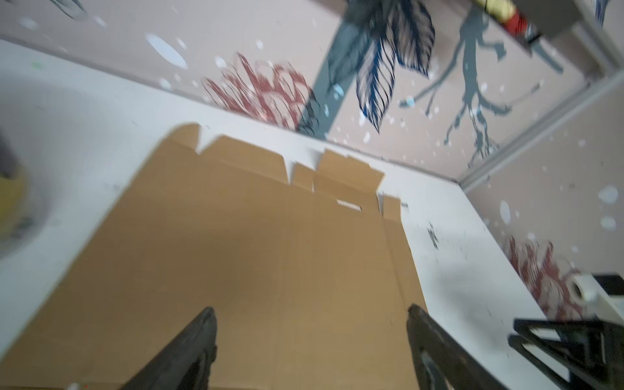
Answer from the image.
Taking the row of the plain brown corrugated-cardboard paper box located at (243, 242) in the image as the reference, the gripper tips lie below it.
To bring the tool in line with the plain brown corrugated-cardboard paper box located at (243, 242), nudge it left.
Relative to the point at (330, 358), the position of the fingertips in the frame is higher.
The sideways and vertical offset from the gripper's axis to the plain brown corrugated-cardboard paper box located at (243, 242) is 8.9 cm to the left and 10.9 cm down.
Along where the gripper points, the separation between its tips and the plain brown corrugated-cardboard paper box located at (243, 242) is 18.0 cm.
